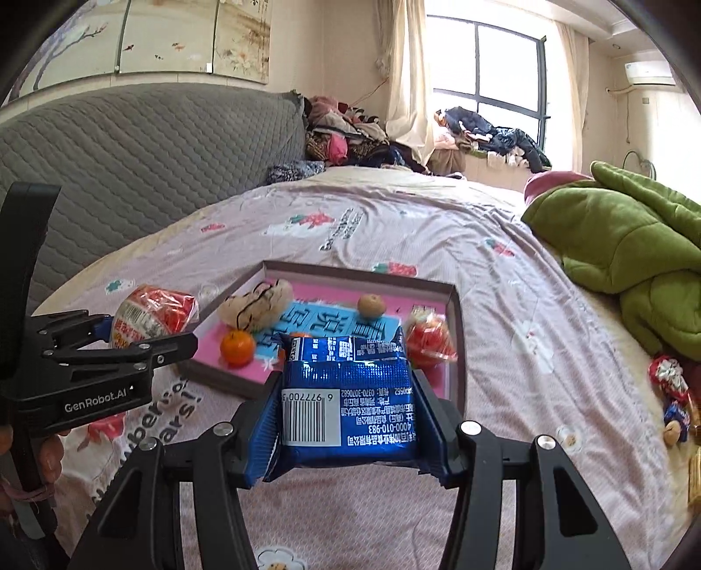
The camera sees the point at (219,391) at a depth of 9.2in.
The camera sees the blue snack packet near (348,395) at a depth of 3.7in.
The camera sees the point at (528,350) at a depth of 10.7in.
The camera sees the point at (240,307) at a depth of 10.6in.
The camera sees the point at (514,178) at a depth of 83.3in.
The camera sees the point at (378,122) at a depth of 80.6in.
